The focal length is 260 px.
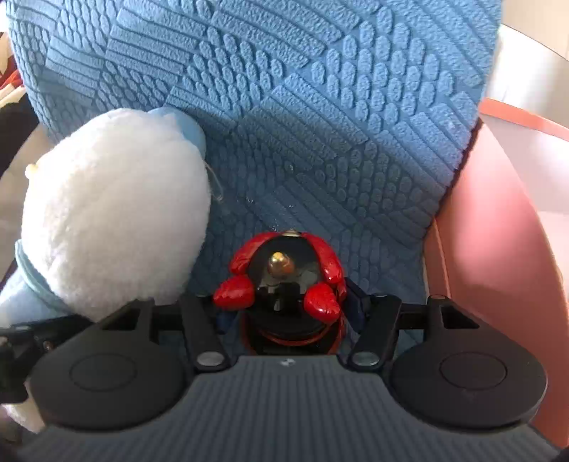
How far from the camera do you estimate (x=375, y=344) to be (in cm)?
6.0

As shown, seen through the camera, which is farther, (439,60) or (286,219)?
(286,219)

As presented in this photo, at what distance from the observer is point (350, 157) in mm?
170

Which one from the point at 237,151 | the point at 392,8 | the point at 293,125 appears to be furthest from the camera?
the point at 237,151

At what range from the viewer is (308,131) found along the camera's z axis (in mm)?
166

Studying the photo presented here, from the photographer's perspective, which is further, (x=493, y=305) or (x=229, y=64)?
(x=229, y=64)

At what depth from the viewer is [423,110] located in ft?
0.404

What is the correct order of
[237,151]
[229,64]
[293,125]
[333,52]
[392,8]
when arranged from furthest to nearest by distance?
[237,151], [293,125], [229,64], [333,52], [392,8]

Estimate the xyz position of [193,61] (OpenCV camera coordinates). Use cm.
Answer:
(-6.1, -10.3, 13.7)

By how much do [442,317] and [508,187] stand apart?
2.98 inches

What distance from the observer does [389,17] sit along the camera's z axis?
0.090 meters

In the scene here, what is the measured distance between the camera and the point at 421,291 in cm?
18.1

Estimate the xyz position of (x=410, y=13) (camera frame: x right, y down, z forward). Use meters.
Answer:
(0.059, -0.100, 0.084)

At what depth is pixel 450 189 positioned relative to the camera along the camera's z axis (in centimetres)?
15.6

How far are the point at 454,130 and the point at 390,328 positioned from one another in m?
0.122

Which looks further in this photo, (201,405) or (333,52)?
(333,52)

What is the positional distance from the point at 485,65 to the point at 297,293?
150 mm

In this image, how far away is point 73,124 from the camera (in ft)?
0.540

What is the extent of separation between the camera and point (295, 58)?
12.5 cm

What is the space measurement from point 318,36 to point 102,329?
0.158 m

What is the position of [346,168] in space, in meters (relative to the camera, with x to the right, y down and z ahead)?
(0.041, -0.037, 0.178)

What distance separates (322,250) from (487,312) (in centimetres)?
9.9

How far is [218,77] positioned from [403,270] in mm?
197
